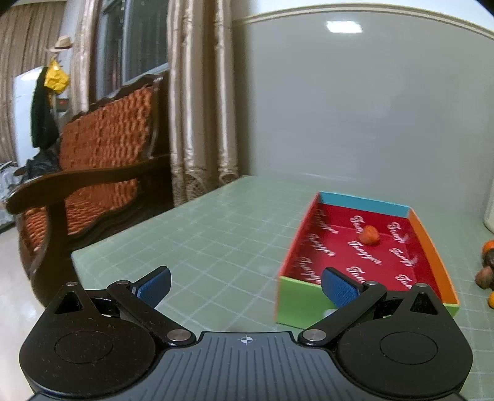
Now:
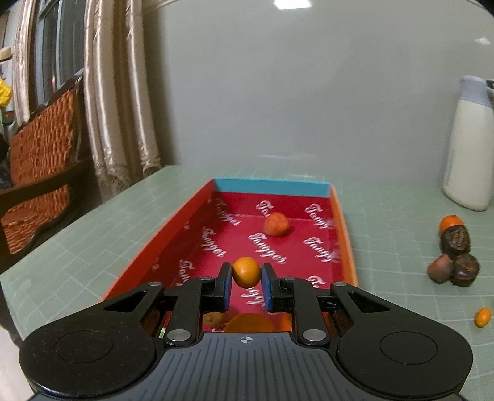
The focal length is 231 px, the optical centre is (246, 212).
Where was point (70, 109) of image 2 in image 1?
[147, 106]
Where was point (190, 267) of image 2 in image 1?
[309, 262]
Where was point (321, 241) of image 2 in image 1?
[402, 252]
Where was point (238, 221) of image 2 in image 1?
[335, 230]
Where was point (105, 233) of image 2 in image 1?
[208, 227]
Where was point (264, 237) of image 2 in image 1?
[360, 245]
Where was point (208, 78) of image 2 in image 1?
[293, 99]
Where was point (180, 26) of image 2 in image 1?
[267, 46]
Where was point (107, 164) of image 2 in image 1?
[186, 165]
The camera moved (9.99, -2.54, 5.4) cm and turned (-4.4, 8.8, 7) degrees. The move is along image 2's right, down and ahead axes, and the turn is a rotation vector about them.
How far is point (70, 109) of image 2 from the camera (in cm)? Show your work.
Match in image 1: (147, 106)
Lens distortion: too large to triangulate
Estimated depth ≈ 56.2 cm
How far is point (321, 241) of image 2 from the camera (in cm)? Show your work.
Match in image 1: (402, 252)
Lens distortion: too large to triangulate
Estimated depth ≈ 26.5 cm
